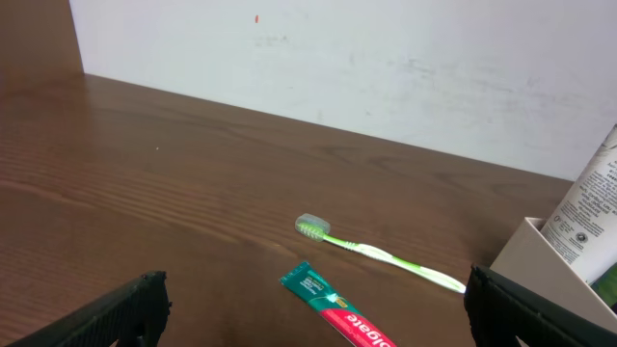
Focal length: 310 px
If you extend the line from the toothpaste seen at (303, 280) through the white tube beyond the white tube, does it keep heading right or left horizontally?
right
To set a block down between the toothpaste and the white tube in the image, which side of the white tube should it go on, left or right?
left
